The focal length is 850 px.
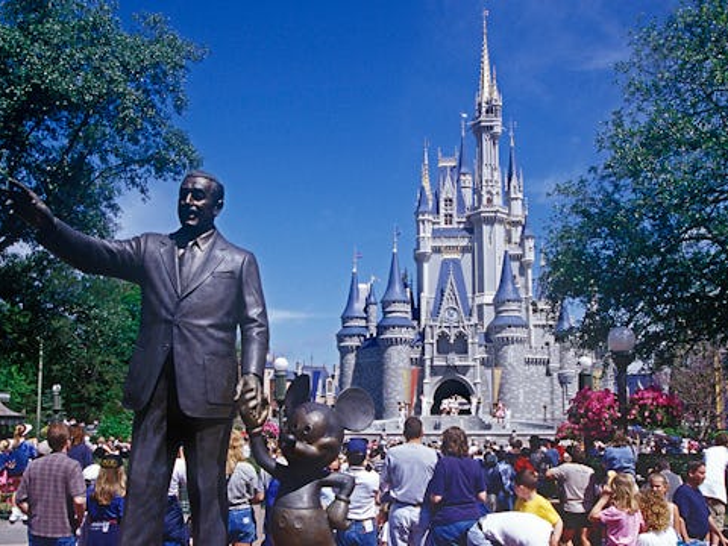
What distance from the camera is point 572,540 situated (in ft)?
29.7

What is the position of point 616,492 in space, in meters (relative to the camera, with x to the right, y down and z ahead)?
(1.99, 1.73, 6.61)

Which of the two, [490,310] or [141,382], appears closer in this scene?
[141,382]

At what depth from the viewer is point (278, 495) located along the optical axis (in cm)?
535

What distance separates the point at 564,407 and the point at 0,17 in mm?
56219

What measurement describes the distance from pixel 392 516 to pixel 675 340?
1184 cm

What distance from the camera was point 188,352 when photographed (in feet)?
14.7

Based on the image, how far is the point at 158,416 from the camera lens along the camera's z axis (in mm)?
4507

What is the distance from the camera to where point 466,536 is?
23.5 ft

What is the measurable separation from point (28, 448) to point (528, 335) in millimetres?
63170

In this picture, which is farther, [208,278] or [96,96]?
[96,96]

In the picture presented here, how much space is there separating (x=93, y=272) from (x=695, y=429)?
39.5m

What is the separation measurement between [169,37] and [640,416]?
12723mm

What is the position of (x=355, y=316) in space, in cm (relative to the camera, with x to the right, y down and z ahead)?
(-76, 398, 7786)

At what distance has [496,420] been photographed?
198ft

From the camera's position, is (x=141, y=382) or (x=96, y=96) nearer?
(x=141, y=382)

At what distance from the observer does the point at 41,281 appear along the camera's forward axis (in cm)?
1821

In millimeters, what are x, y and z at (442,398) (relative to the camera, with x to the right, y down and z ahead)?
(6663, 10669, 71971)

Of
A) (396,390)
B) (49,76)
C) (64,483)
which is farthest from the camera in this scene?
(396,390)

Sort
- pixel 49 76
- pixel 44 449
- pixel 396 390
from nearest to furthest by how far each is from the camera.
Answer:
pixel 44 449 < pixel 49 76 < pixel 396 390

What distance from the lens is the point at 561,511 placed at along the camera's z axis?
900 cm

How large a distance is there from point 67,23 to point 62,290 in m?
5.63

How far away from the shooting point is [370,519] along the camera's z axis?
25.1 ft
